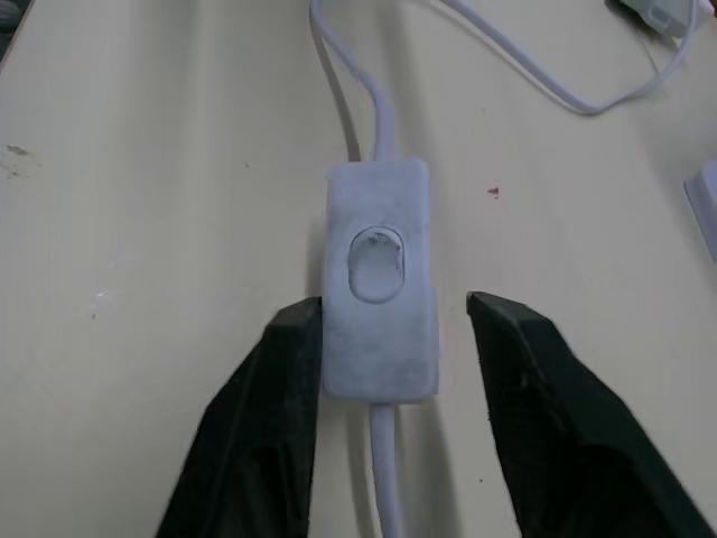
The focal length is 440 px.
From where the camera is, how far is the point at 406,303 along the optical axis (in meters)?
0.093

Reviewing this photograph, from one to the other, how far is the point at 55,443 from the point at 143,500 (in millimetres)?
22

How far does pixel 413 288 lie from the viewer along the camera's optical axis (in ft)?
0.308

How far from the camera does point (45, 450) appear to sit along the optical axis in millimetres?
89

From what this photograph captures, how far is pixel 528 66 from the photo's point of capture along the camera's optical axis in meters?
0.228

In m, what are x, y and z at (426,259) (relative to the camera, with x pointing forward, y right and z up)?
(0.096, 0.015, 0.002)

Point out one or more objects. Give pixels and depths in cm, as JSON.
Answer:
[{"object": "switch", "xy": [379, 297], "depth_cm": 9.4}]

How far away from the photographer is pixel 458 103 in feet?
0.633

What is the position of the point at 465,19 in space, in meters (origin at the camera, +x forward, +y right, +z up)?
(0.223, 0.057, 0.130)

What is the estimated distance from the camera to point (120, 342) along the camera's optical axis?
0.103 meters

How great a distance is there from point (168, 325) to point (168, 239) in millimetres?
24

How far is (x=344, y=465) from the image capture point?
0.351 feet

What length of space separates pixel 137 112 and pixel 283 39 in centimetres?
6.7

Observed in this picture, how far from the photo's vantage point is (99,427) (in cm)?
9.4

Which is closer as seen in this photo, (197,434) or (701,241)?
(197,434)

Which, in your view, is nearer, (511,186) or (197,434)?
(197,434)

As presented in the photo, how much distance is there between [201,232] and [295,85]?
7.1 cm

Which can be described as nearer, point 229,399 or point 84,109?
point 229,399
